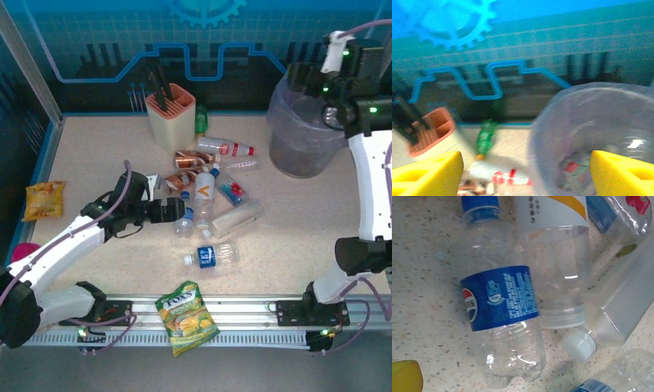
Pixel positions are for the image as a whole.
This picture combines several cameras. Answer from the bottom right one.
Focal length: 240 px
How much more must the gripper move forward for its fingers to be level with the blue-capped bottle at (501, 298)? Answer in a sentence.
The forward offset of the blue-capped bottle at (501, 298) from the gripper's fingertips along the approach axis is 80 mm.
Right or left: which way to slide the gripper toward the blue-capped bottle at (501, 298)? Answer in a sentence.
Relative to the gripper, the blue-capped bottle at (501, 298) is on the left.
